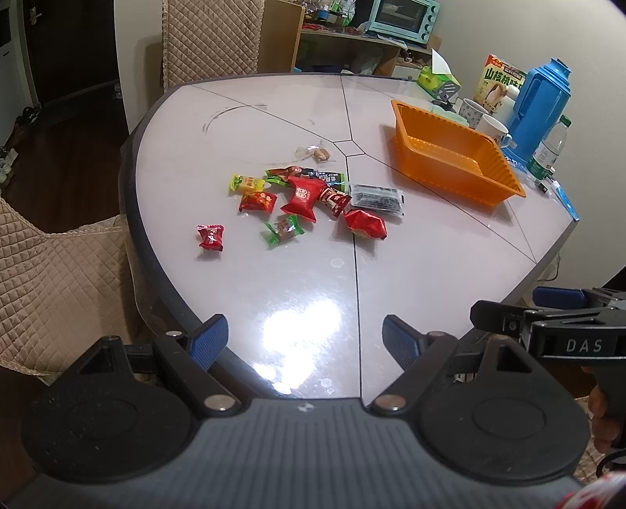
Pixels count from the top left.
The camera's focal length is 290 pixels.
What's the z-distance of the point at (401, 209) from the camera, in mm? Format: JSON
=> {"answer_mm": 404}
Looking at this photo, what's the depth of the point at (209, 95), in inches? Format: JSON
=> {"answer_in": 21.8}
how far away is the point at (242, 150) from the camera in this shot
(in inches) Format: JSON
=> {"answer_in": 17.6}
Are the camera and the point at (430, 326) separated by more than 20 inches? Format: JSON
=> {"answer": false}
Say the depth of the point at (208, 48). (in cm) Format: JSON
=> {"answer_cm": 97.5}
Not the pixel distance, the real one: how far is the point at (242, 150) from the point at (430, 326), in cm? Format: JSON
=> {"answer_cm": 37.8}
